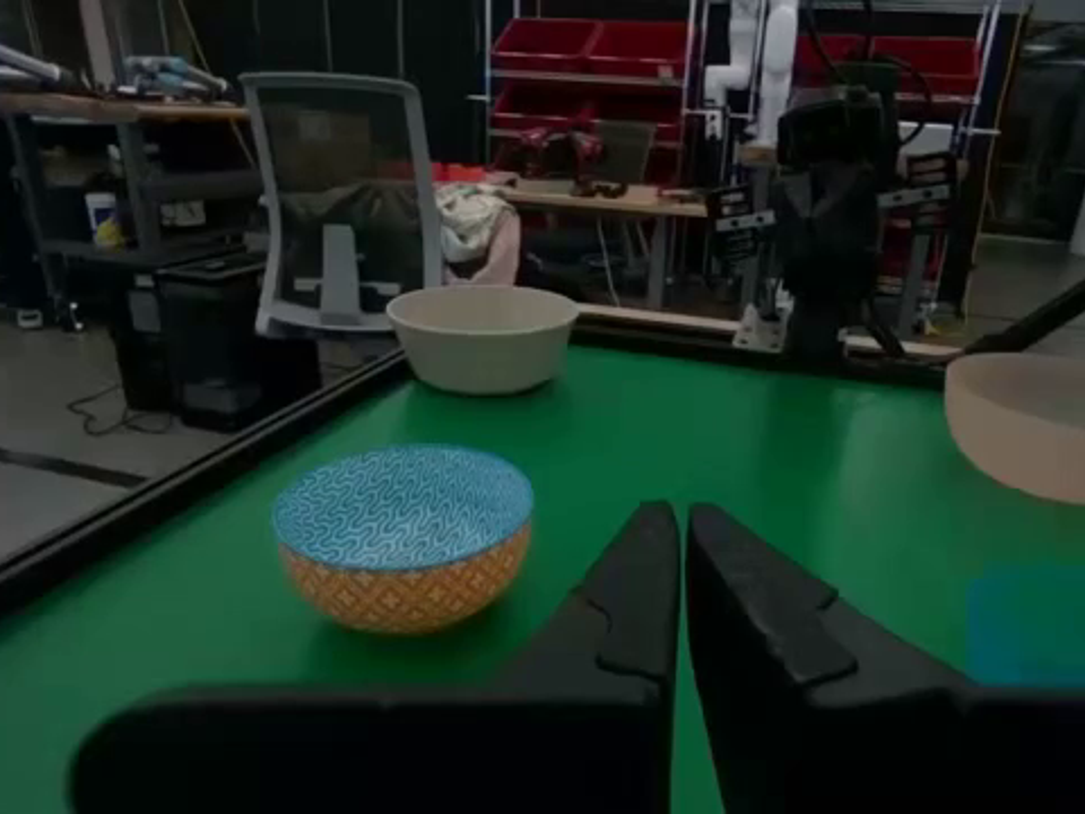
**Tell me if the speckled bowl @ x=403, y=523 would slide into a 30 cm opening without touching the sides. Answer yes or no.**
yes

